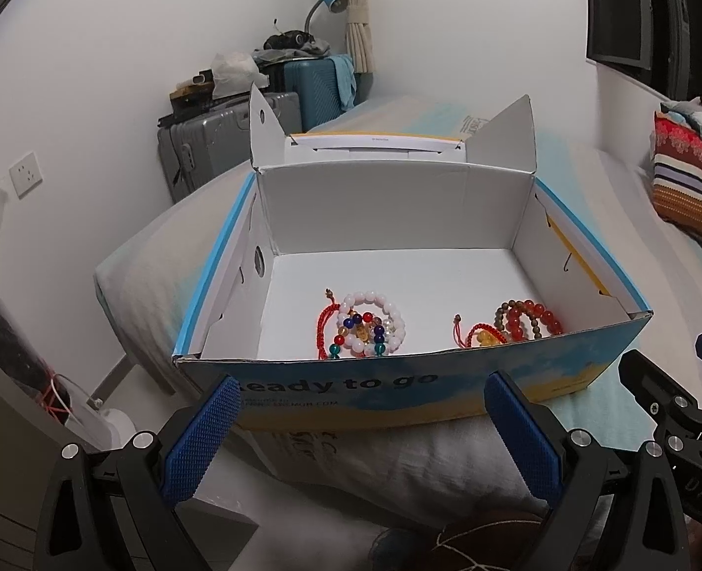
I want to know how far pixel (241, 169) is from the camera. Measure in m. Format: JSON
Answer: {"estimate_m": 0.622}
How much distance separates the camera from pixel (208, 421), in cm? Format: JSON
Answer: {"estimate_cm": 8.1}
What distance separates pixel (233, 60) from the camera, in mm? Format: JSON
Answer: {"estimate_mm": 706}
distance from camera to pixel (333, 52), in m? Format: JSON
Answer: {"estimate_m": 1.088}
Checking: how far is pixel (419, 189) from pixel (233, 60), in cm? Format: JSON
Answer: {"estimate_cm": 83.0}
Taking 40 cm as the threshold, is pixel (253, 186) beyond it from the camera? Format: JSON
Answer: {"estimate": false}
